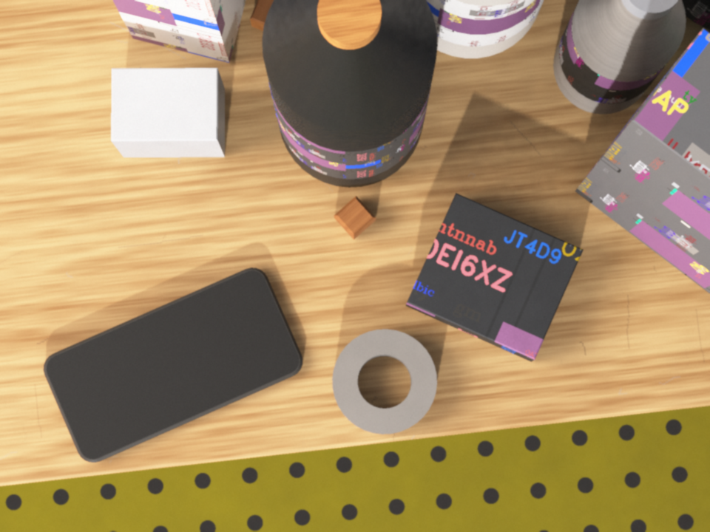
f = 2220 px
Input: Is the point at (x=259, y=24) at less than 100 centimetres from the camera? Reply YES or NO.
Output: NO
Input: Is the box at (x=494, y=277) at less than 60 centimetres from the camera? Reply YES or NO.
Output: NO
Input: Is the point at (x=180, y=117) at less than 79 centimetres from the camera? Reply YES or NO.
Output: NO
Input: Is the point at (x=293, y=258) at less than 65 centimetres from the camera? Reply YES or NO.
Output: NO
